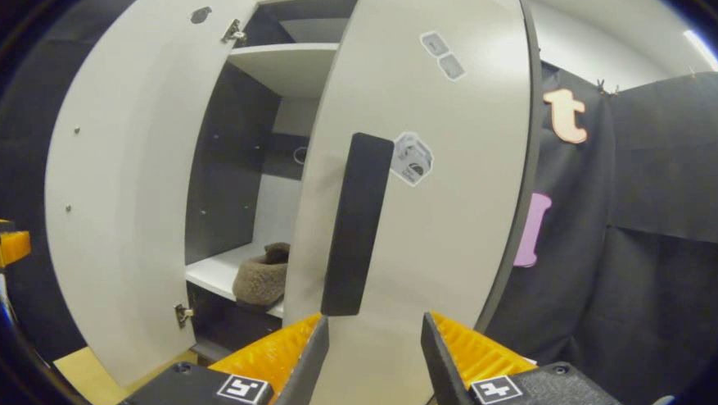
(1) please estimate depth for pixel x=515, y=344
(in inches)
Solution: 31.1 inches
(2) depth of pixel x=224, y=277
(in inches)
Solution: 15.9 inches
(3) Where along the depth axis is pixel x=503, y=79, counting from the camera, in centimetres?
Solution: 23.4 centimetres
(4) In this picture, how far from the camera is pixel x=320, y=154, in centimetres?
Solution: 22.5 centimetres
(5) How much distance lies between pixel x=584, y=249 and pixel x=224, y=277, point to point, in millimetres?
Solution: 1140 millimetres
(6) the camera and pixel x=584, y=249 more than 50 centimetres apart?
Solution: yes
